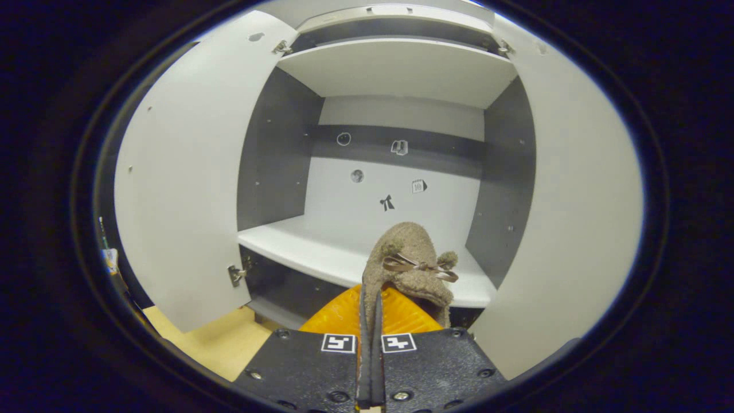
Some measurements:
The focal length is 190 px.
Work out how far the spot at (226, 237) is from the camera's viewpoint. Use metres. 0.277 metres
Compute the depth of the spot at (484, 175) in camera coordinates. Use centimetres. 38.2 centimetres
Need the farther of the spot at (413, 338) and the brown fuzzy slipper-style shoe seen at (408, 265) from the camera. The brown fuzzy slipper-style shoe seen at (408, 265)
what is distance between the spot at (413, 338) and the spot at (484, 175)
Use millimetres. 447 millimetres
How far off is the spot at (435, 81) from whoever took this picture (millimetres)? 307 millimetres
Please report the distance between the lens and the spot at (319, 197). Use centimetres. 54.0 centimetres
